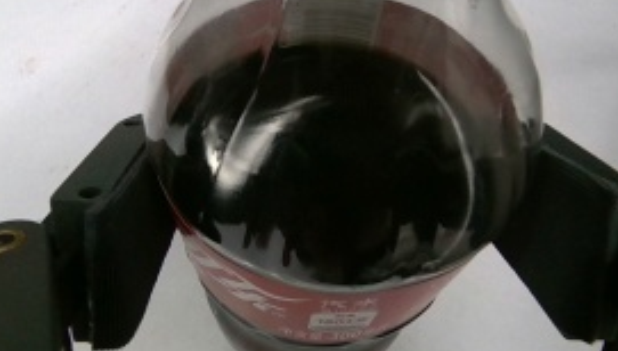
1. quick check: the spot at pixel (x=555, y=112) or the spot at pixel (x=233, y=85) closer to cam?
Going with the spot at pixel (x=233, y=85).
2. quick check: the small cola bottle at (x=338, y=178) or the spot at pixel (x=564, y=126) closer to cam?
Going with the small cola bottle at (x=338, y=178).
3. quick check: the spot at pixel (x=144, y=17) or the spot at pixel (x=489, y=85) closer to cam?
Going with the spot at pixel (x=489, y=85).
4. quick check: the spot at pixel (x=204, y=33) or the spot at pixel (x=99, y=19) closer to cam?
Going with the spot at pixel (x=204, y=33).
